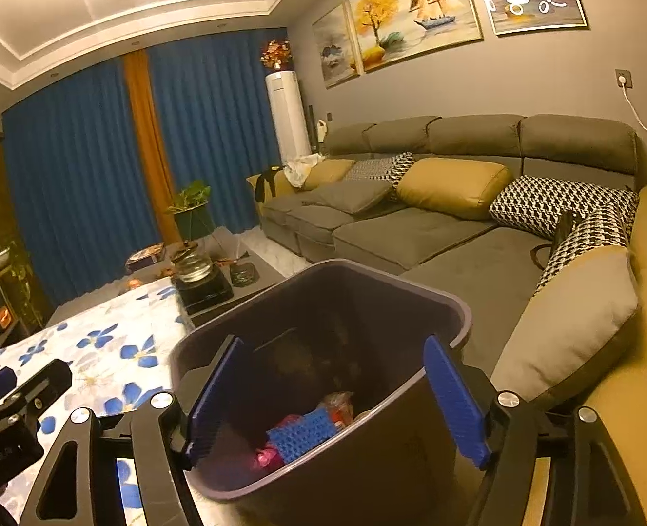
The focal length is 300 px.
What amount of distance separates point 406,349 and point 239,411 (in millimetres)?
215

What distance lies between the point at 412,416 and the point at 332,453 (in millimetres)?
62

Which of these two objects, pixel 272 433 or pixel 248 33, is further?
pixel 248 33

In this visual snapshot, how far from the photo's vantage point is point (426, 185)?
1543mm

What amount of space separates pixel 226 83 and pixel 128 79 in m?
1.170

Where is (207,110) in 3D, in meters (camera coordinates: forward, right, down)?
(2.895, -1.305, -1.699)

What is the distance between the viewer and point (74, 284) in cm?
257.0

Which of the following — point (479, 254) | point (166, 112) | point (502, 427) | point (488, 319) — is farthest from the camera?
point (166, 112)

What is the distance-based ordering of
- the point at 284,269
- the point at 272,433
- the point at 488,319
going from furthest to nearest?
1. the point at 284,269
2. the point at 488,319
3. the point at 272,433

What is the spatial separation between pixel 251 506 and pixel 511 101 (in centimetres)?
195.2

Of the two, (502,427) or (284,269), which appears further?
(284,269)

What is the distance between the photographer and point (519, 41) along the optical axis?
106.3 centimetres

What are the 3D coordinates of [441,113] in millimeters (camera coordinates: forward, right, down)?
(1797, 813, -1039)

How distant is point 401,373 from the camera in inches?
12.66

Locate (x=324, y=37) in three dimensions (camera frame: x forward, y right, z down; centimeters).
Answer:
(247.1, -0.4, -231.2)

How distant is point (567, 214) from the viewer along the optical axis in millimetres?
731

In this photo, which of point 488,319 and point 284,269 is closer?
point 488,319

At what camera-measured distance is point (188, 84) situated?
2.697 m

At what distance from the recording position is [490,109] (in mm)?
1454

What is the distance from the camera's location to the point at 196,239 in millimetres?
1335

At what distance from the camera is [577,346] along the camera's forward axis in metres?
0.246

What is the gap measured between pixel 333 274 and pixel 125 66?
11.921 ft

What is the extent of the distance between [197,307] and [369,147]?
188.7 centimetres
